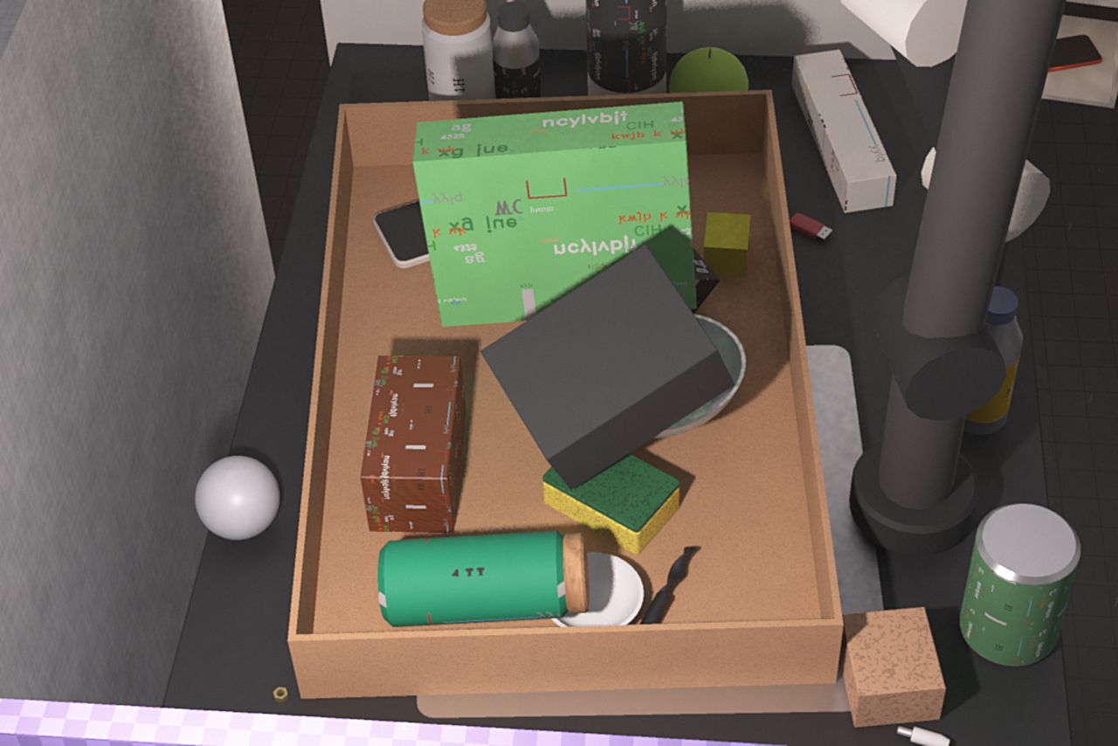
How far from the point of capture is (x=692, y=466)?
161.1 centimetres

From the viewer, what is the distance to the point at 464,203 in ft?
5.17

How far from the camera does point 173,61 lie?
1.85 meters

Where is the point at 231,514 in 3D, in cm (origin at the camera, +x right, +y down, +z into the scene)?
(-25.6, 11.1, 153.5)

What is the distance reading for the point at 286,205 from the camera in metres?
3.23

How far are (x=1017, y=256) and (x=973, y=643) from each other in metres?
0.44

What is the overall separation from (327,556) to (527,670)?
207 mm

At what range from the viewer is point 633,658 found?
1.44 m

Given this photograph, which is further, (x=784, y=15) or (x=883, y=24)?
(x=784, y=15)

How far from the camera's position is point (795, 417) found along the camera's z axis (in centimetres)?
164.3

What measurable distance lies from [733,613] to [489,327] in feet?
1.20

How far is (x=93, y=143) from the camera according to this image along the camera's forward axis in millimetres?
1630

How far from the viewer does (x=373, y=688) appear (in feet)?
4.81

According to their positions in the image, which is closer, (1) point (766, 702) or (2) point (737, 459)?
(1) point (766, 702)

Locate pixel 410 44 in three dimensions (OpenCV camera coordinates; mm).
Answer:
(-151, -335, 2003)

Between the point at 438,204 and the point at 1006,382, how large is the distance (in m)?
0.48

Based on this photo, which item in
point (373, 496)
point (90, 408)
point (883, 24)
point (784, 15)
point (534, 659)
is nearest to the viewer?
point (883, 24)

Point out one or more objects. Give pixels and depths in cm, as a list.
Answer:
- bottle (515, 54): 184.5 cm
